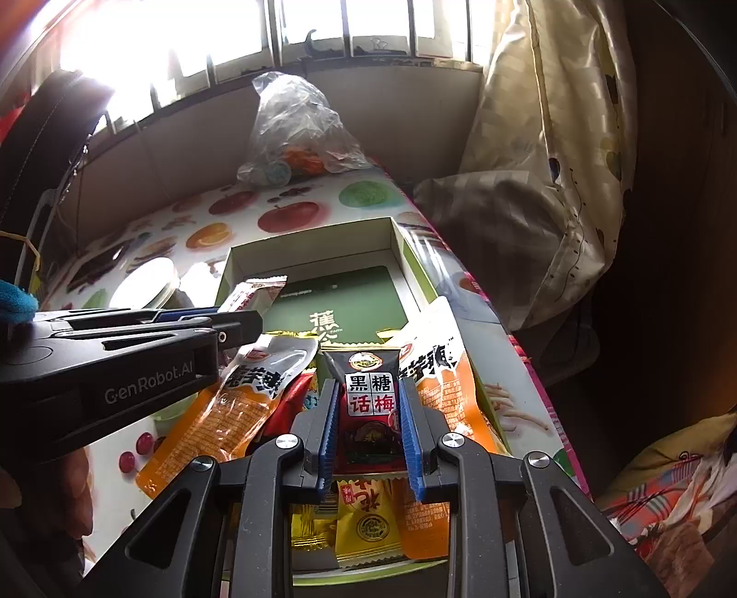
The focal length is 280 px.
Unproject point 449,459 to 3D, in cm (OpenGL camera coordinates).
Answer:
(2.4, -4.2, -7.1)

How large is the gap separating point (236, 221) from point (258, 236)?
7.6 centimetres

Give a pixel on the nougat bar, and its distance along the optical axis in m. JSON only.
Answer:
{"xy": [254, 295], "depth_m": 0.156}

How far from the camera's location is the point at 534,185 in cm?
41.4

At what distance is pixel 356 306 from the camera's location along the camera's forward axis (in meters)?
0.215

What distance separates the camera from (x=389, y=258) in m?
0.252

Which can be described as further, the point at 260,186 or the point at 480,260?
the point at 480,260

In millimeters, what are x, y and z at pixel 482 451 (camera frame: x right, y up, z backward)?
(33, -40, -70)

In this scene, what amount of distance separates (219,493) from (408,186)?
650mm

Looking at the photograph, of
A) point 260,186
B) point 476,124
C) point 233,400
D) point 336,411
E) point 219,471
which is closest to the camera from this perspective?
point 219,471

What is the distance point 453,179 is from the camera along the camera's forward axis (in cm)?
52.9

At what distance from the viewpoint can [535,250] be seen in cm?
43.6

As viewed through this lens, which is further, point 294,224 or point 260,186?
point 260,186

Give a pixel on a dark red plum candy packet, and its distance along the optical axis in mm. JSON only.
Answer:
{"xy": [371, 400], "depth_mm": 111}

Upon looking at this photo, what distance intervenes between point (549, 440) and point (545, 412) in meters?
0.019

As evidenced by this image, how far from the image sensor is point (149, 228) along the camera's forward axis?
0.403 meters

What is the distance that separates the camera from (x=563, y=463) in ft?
0.392

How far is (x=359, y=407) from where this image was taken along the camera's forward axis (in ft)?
0.357

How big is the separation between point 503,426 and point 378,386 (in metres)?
0.087
